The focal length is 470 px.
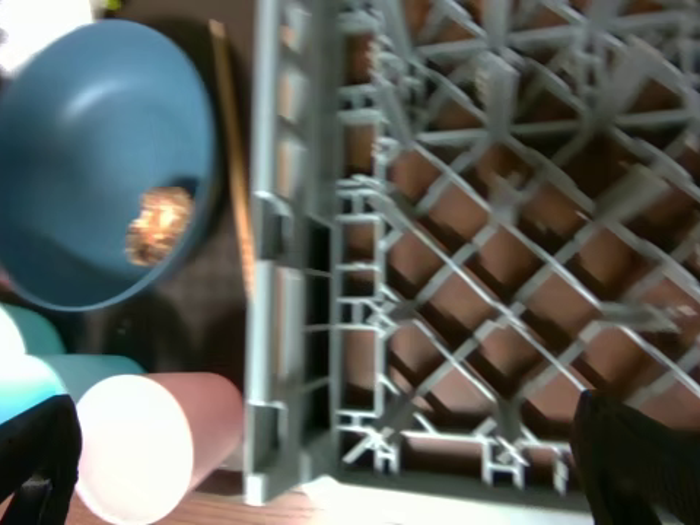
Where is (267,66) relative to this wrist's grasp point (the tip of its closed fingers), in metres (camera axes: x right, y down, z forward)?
(-0.035, -0.128, 0.128)

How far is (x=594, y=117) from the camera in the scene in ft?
0.839

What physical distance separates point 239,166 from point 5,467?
0.912 ft

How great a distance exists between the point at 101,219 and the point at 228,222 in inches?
4.42

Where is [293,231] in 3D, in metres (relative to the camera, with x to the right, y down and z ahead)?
(-0.029, -0.016, 0.240)

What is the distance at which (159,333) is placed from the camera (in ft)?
1.106

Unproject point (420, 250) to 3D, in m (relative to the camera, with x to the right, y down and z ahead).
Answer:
(0.042, -0.008, 0.288)

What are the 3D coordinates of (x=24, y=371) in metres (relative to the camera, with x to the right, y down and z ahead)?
(-0.194, 0.065, 0.272)

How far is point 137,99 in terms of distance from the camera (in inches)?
13.96

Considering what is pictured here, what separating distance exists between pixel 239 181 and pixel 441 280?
154 millimetres

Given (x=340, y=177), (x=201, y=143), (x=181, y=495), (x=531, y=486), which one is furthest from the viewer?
(x=201, y=143)

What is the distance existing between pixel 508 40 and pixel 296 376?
0.729ft

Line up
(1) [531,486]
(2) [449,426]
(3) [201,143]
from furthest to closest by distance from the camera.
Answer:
(3) [201,143] > (2) [449,426] > (1) [531,486]

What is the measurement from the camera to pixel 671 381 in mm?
243

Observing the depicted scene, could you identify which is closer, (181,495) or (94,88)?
(181,495)

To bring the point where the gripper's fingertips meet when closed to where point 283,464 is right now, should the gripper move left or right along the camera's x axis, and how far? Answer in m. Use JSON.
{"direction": "left", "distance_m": 0.027}

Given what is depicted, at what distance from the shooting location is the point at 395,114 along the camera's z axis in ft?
0.798

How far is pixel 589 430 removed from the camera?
8.7 cm

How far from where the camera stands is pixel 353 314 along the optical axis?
291mm

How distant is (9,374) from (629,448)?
1.034 ft

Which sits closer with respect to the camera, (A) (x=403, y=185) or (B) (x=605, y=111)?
(B) (x=605, y=111)

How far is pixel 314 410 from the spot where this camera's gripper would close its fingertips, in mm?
183

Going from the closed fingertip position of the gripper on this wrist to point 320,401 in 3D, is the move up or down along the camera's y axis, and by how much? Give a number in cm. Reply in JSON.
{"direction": "down", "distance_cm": 4.7}

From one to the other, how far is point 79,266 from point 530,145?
0.328 meters

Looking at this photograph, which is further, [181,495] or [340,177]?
[340,177]

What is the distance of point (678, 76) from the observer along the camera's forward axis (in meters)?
0.249

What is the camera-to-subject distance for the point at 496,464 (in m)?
0.259
